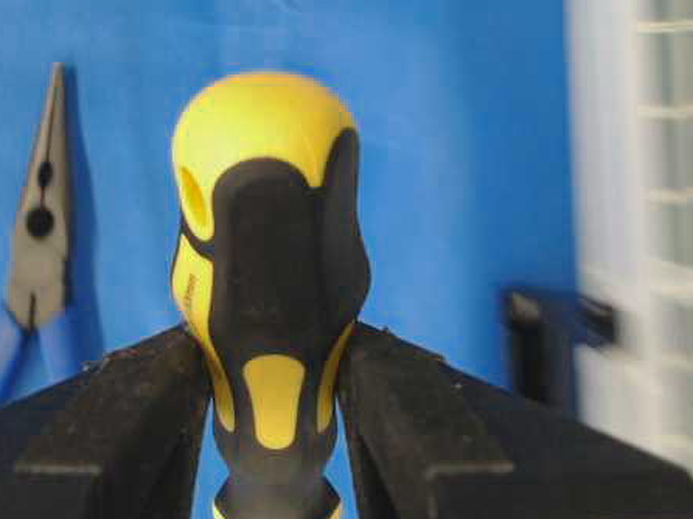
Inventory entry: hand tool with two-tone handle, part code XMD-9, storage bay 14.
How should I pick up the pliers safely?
By the handles, jaws closed.
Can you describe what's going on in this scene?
A yellow and black tool handle, likely a screwdriver's, is in the middle of the view between two dark gripper fingers. A pair of long-nosed pliers lies on the left. On the right there is a blurry white grid-like object with a dark object beside it.
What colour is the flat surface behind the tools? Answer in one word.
Blue
Can you tell how far the point at x=686, y=252 is from the camera in cm? Leave out the unit.
30.5
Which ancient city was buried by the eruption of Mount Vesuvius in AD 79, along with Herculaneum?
Pompeii was buried by that eruption.
How far is the screwdriver at x=268, y=271 from where the picture was taken in cm? Leave out the unit.
11.5
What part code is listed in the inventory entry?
The listed part code is XMD-9.
